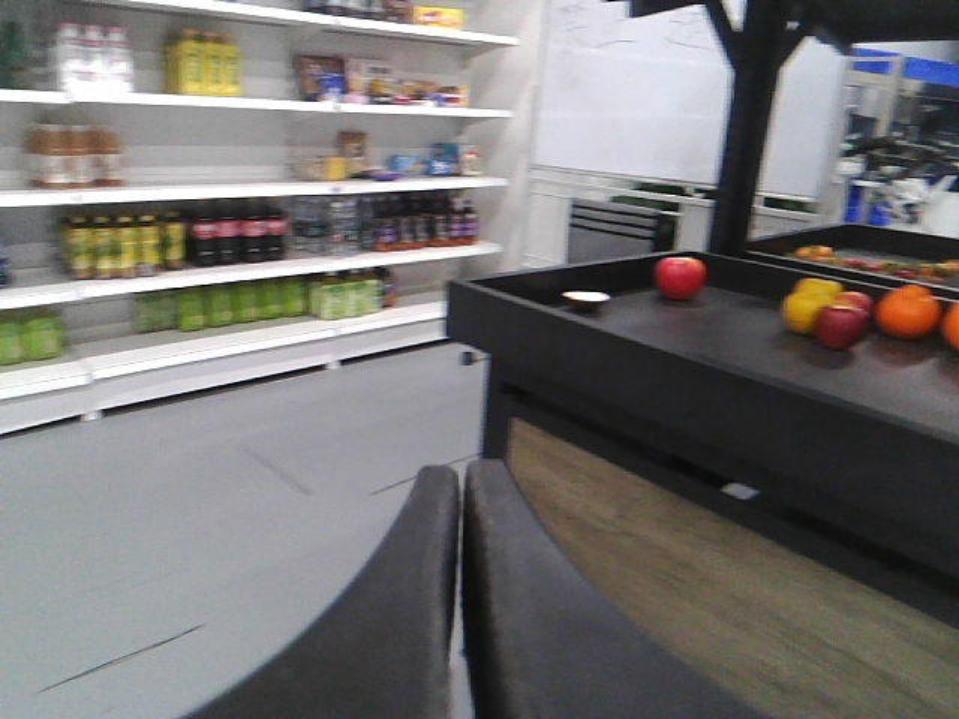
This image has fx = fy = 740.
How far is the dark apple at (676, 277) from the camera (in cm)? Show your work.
Physical size ≈ 9.8 cm
Opposite edges: (655, 277), (706, 277)
Size in the image = 706 − 655 = 51 px
Depth = focal length × physical size ÷ size in the image = 740 × 9.8 ÷ 51 = 142.2 cm
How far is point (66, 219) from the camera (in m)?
2.437
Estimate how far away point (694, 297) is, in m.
1.512
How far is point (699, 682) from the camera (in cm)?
6.5
